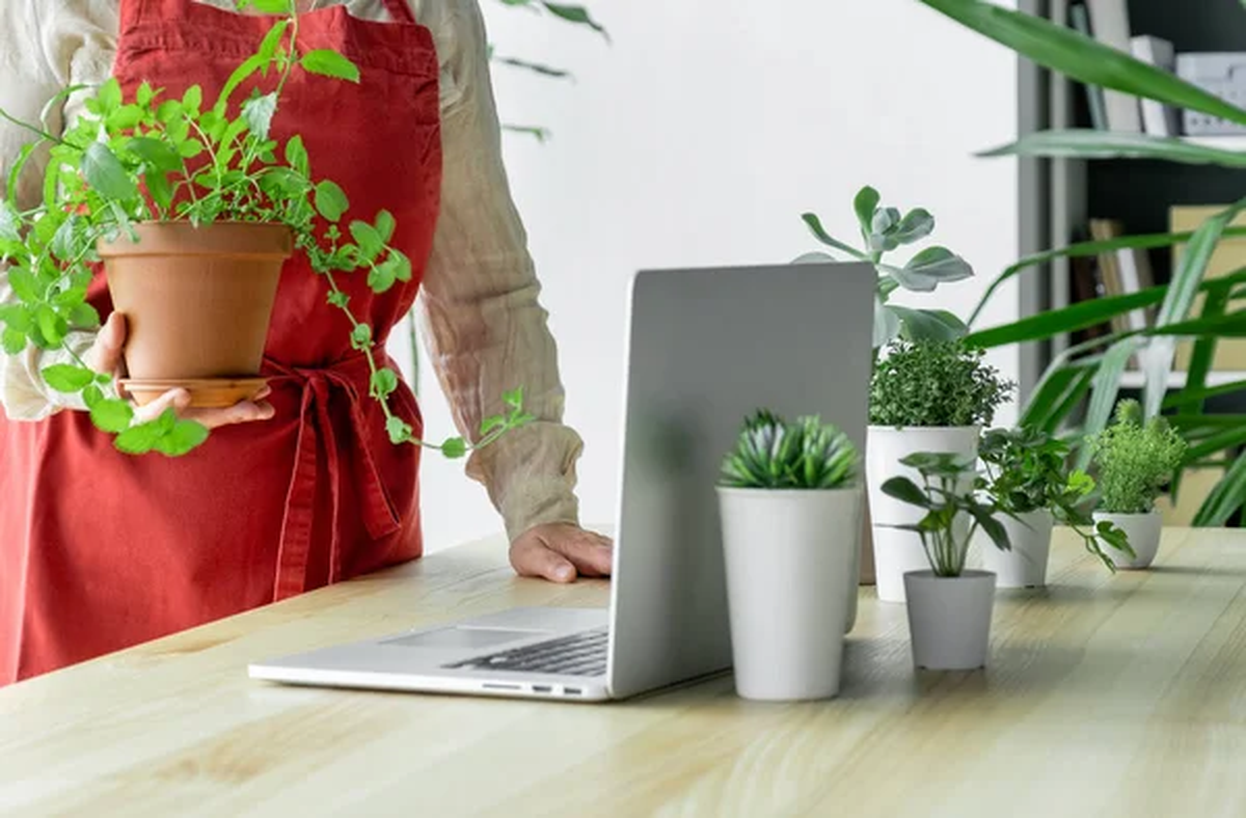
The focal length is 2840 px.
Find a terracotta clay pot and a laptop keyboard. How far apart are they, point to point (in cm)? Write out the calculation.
Terracotta clay pot: pixel (196, 297), depth ~ 182.8 cm
Laptop keyboard: pixel (551, 657), depth ~ 172.6 cm
Difference across the image ~ 32.1 cm
Depth difference = 182.8 - 172.6 = 10.2 cm
Distance = sqrt(difference across the image**2 + depth difference**2) = sqrt(32.1**2 + 10.2**2) = 33.7 cm
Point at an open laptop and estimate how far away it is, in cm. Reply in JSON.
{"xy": [661, 495], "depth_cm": 163.9}
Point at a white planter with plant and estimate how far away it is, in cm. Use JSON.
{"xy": [790, 555], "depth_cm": 160.9}
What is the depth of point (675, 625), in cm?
166.9
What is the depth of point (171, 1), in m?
2.177
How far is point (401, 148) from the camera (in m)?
2.296
